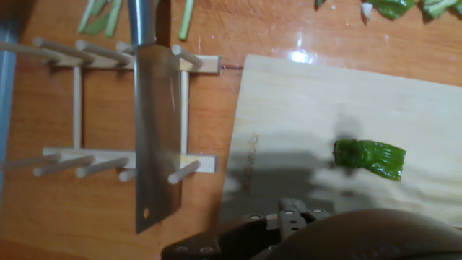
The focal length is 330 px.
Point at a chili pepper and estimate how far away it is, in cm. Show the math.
Position in the image: (376, 156)
Edge pixels: (334, 149), (402, 164)
Size in the image = √((402 − 334)² + (164 − 149)²) = 70 px
Physical size ≈ 7.3 cm
Depth = focal length × physical size ÷ size in the image = 330 × 7.3 ÷ 70 = 34.4 cm
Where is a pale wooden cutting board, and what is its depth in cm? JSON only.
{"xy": [308, 104], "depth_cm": 36.3}
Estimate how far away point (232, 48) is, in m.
0.384
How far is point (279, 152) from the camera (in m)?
0.370
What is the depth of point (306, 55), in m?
0.376
